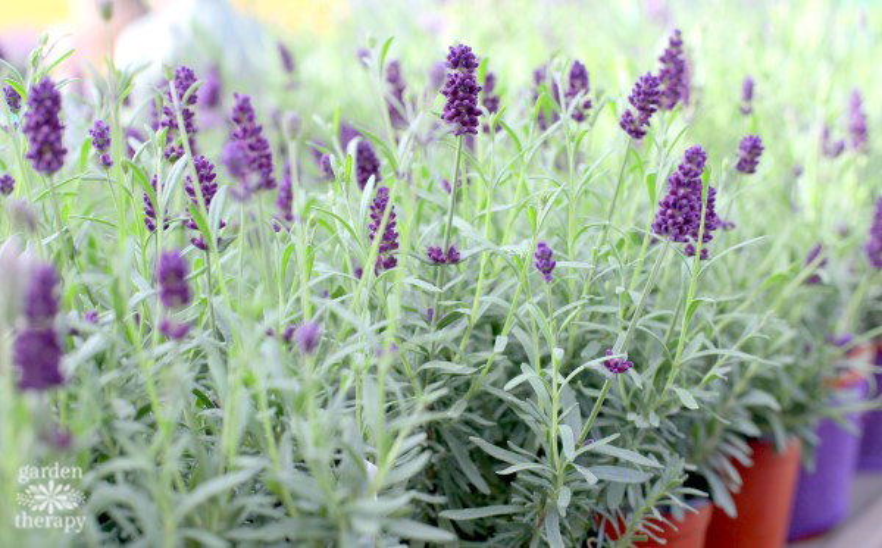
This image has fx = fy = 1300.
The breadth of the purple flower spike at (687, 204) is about 2.2 cm.
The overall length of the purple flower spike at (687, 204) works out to 4.3 cm.
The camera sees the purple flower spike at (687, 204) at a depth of 52.0 cm.
